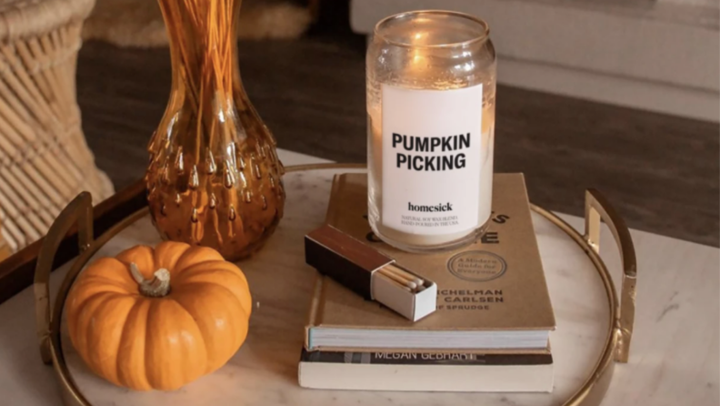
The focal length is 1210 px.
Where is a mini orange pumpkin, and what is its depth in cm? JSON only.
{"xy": [158, 314], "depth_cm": 63.7}
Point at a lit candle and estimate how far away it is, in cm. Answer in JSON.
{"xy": [431, 129], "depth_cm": 67.5}
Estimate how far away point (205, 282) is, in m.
0.663
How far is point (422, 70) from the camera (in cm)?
67.7
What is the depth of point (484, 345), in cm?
65.0
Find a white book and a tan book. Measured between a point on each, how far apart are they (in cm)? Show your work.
White book: pixel (425, 371), depth ≈ 65.4 cm
Tan book: pixel (462, 278), depth ≈ 69.1 cm
Gap in the image plane ≈ 5.3 cm
Depth gap = 69.1 - 65.4 = 3.7 cm
Distance = sqrt(gap in the image plane^2 + depth gap^2) = sqrt(5.3^2 + 3.7^2) = 6.5 cm
